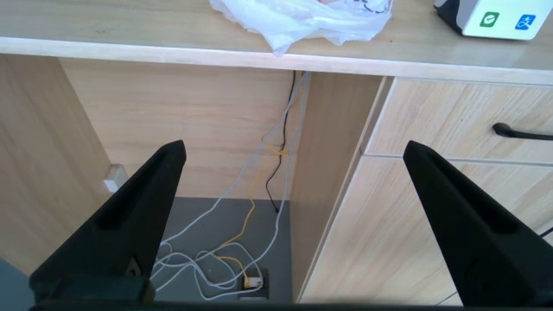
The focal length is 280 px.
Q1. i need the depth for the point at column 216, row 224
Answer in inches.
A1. 49.6 in

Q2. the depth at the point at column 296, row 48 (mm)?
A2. 322 mm

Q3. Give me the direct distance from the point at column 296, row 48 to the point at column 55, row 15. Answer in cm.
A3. 30.9 cm

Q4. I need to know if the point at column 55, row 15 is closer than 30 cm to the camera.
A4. no

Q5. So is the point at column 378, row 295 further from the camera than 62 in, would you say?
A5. no

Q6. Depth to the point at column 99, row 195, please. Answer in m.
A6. 1.108 m

